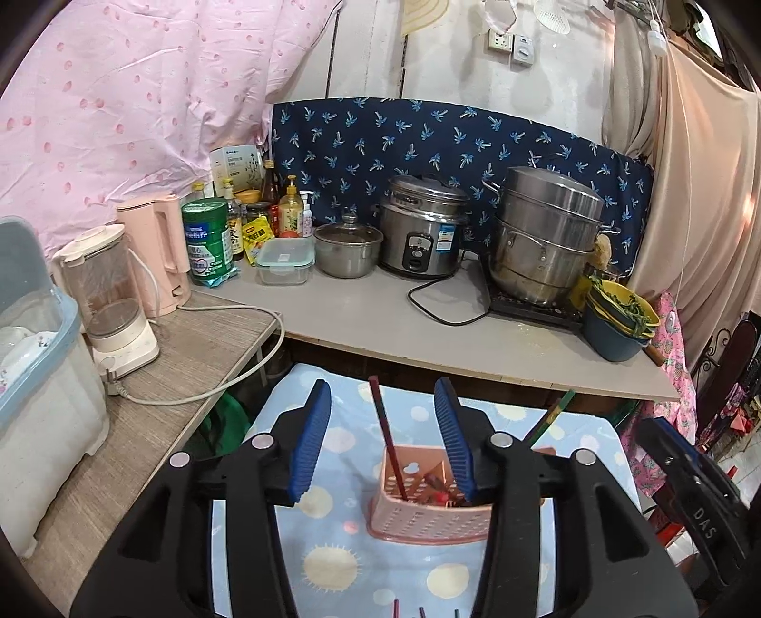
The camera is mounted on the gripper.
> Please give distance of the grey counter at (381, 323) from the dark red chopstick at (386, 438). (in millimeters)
381 millimeters.
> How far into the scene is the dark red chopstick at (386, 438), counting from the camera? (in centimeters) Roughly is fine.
24 centimeters.
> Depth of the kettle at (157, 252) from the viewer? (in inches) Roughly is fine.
17 inches.
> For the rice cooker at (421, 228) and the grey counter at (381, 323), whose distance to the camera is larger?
The rice cooker.
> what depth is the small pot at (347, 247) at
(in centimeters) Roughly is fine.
72 centimeters.
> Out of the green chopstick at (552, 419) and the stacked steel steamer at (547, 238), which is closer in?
The green chopstick.
